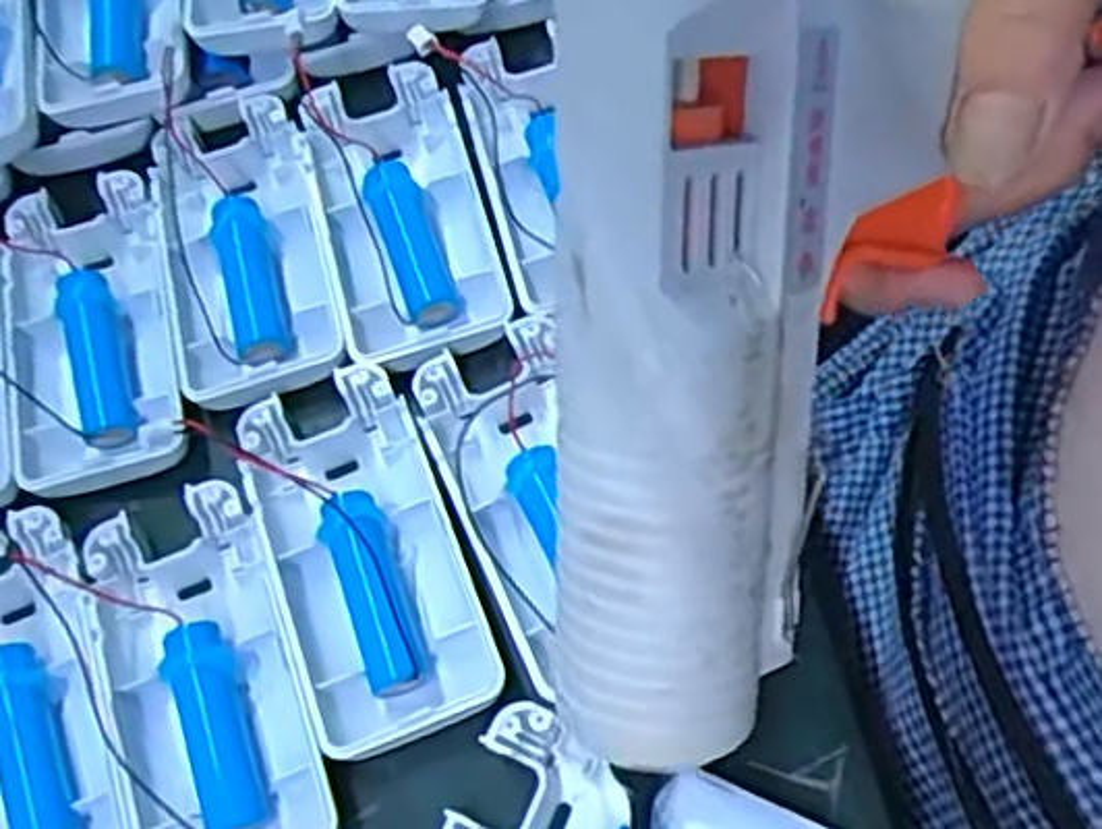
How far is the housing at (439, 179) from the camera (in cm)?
32.6
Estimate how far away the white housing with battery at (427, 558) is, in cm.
28.6
